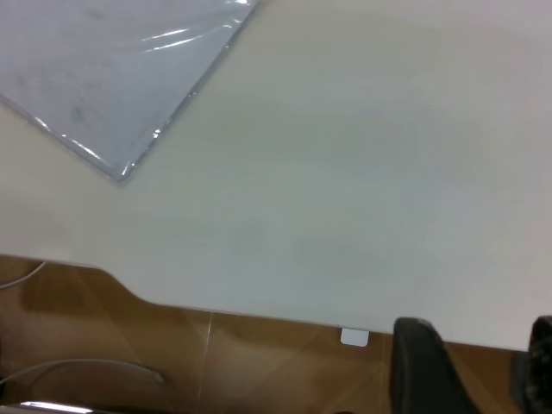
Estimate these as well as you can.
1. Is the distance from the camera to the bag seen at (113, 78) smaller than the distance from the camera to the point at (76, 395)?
Yes
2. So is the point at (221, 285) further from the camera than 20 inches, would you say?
No
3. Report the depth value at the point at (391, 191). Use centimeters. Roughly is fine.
I'd say 42 centimeters.
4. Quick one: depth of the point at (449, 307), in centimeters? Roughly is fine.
Approximately 40 centimeters.
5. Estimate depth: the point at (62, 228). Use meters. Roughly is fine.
About 0.42 meters from the camera.
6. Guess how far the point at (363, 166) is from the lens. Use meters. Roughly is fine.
0.43 meters.
